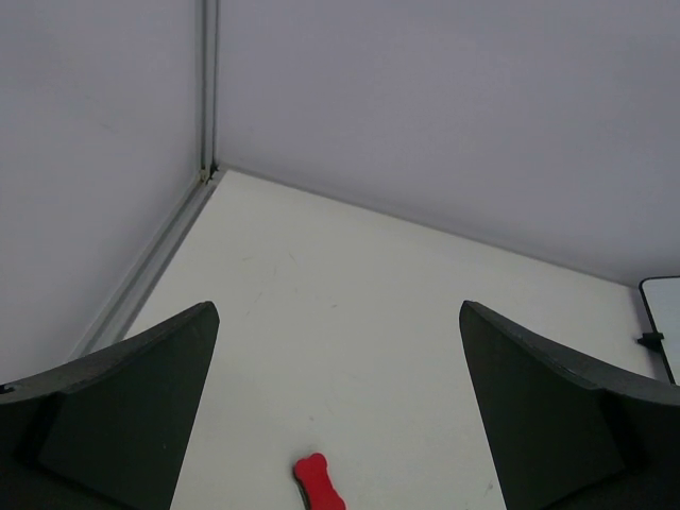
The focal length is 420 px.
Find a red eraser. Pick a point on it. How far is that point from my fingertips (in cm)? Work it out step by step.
Where the fingertips would meet: at (338, 309), depth: about 14.9 cm
Red eraser: at (310, 472), depth: about 46.4 cm
Forward = object depth - fingertip depth = 46.4 - 14.9 = 31.5 cm
Right of the fingertips: about -3.4 cm
Down from the fingertips: about 21.8 cm
Distance = sqrt(forward^2 + right^2 + down^2) = sqrt(31.5^2 + (-3.4)^2 + 21.8^2) = 38.5 cm
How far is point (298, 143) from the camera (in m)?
0.783
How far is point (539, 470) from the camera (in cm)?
9.1
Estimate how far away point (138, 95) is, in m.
0.529
